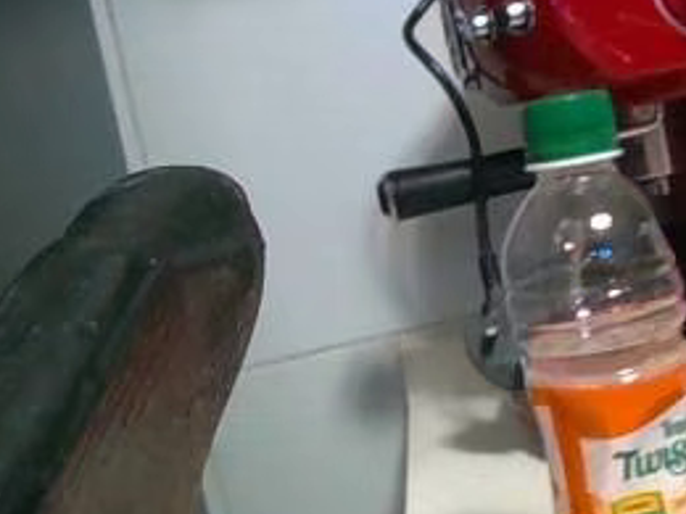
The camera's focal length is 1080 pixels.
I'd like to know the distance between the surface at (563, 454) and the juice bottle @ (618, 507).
0.022 meters

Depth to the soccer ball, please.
I can't tell, because I don't see any soccer ball.

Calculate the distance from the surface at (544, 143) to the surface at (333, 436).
0.447 meters

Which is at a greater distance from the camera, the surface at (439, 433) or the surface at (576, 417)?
the surface at (439, 433)

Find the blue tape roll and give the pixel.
I can't find the blue tape roll in this picture.

